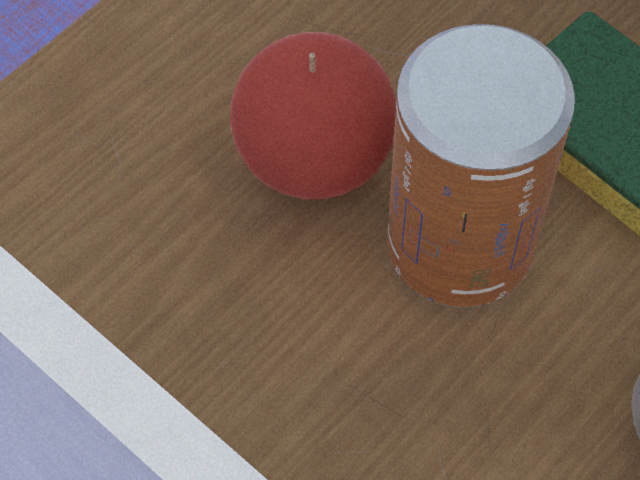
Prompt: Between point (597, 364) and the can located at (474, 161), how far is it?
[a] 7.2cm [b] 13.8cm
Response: b

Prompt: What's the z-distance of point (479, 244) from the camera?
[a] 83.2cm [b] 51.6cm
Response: b

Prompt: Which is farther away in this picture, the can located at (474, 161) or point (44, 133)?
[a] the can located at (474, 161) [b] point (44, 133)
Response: b

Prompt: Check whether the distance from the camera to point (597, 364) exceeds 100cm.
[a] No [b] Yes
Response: a

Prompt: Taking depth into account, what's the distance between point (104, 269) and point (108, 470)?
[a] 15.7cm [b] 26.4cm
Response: a

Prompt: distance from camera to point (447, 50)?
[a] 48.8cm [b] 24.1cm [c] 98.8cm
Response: a

